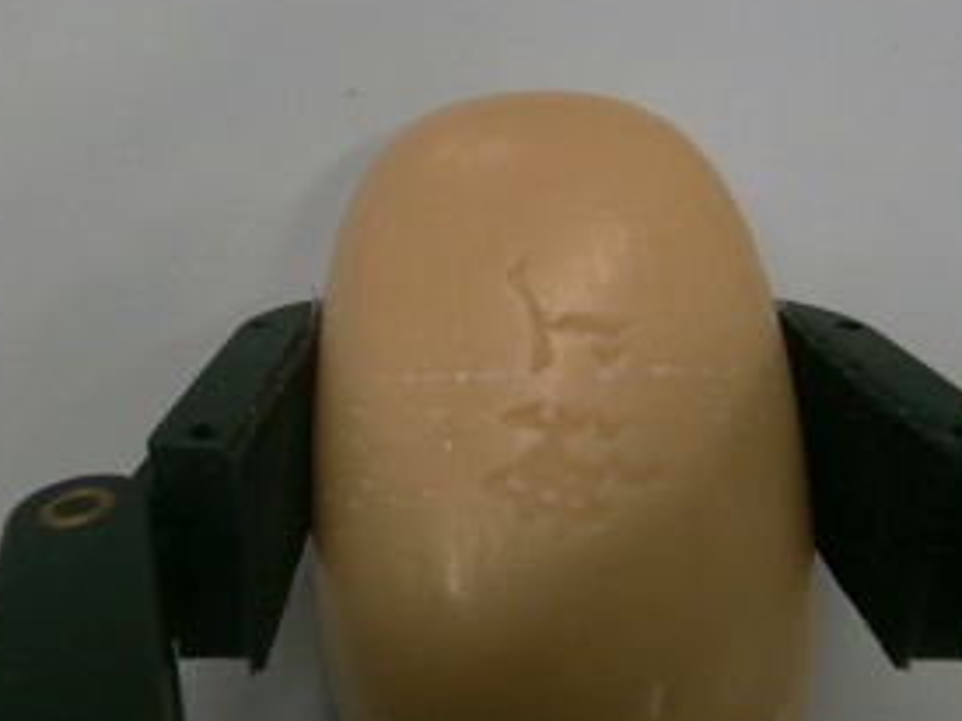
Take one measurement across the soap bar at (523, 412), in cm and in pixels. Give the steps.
Actual size ≈ 5.1 cm
Edge pixels: (316, 412), (795, 412)
Size in the image = 795 − 316 = 479 px
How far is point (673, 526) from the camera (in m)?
0.070
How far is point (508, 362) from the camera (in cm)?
7.5
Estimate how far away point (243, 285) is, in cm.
11.5
